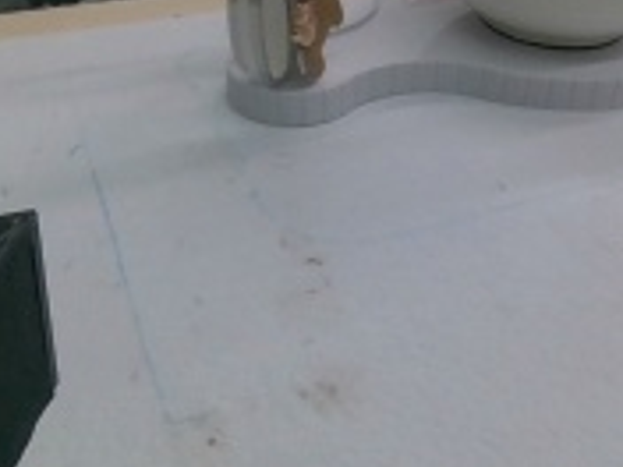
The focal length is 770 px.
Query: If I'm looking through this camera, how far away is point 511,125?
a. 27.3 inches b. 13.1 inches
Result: b.
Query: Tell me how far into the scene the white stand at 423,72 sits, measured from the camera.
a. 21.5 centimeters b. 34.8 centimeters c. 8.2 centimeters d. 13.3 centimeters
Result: b.
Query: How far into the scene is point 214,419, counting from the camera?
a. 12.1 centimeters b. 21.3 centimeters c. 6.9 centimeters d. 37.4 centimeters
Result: b.
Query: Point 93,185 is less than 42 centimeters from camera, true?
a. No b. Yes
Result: b.
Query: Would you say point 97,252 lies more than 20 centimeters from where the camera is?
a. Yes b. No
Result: a.
